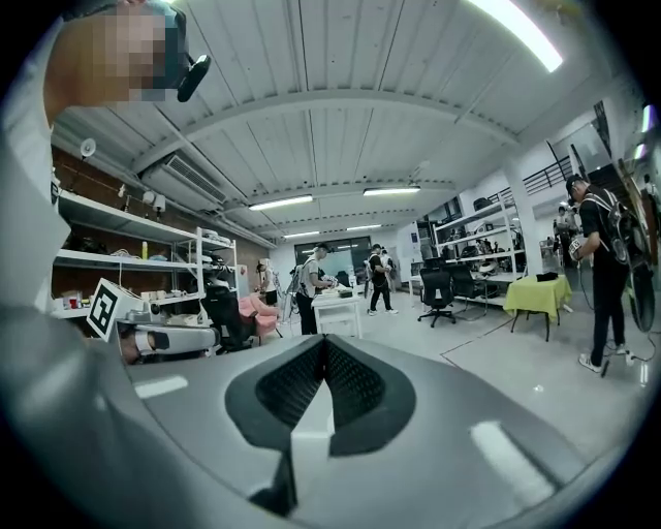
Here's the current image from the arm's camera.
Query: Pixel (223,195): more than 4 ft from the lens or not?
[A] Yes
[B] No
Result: [A] Yes
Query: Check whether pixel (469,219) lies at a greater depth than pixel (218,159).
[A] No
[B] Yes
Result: [B] Yes
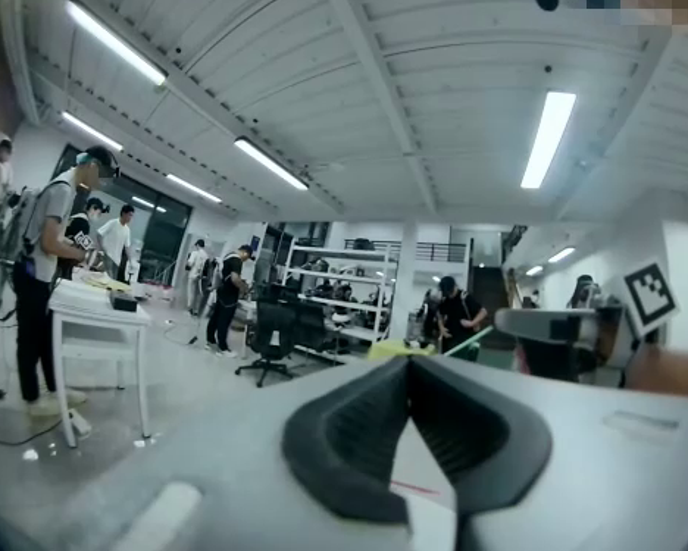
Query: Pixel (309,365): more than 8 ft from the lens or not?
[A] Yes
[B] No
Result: [A] Yes
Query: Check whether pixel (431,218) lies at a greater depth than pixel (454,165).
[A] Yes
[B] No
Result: [A] Yes
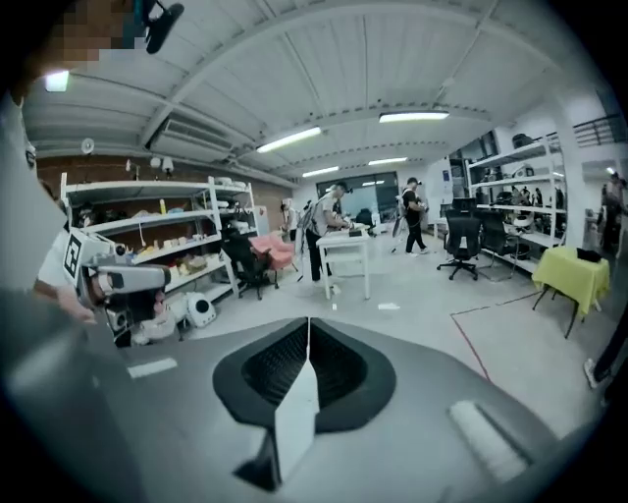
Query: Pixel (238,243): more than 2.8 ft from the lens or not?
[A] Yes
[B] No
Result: [A] Yes
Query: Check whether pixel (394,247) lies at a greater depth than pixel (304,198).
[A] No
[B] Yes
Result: [A] No
